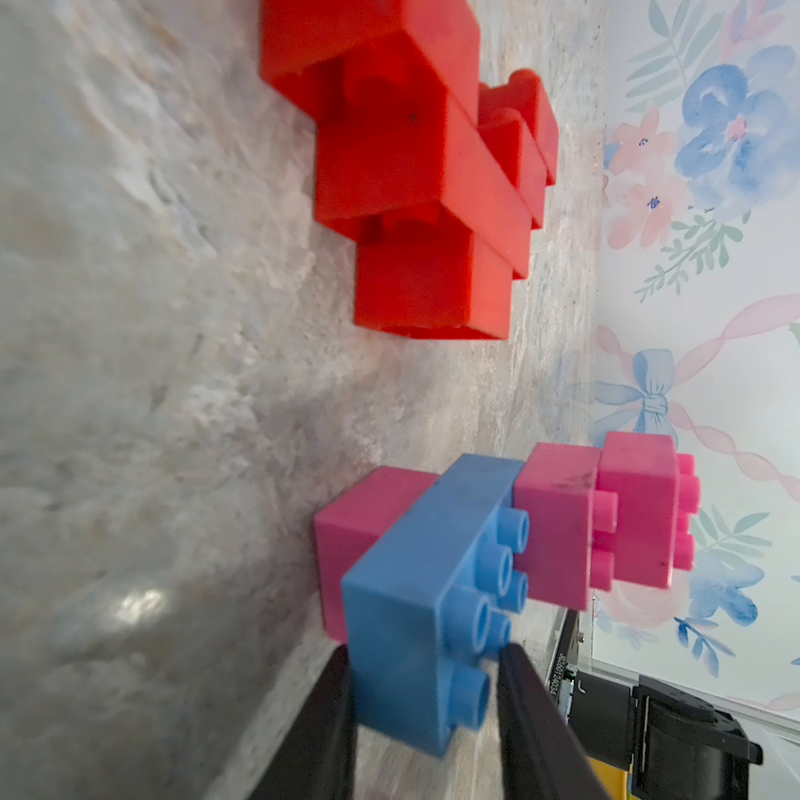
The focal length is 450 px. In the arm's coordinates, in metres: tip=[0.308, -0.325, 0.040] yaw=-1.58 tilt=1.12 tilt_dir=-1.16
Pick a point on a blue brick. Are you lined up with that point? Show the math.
Blue brick: pixel (419, 625)
Where the gripper would land if it went straight down: (337, 629)
Gap right in the picture ≈ -0.019 m, ignoring height (the point only appears right of the landing spot because of the viewpoint)
Gap up in the picture ≈ 0.020 m
Picture right, in the arm's axes = (cos(yaw), sin(yaw)) = (cos(-1.58), sin(-1.58)) = (-0.009, -1.000)
Picture up, in the arm's axes = (-sin(yaw), cos(yaw)) = (1.000, -0.009)
Move = gap right * picture right + gap up * picture up = -0.019 * (-0.009, -1.000) + 0.020 * (1.000, -0.009) = (0.020, 0.019) m
New position = tip + move = (0.308, -0.325) + (0.020, 0.019) = (0.328, -0.306) m
Distance to move = sqrt(0.020^2 + 0.019^2) = 0.028 m
Lined up (within 0.02 m)? 0.028 >= 0.02, so no
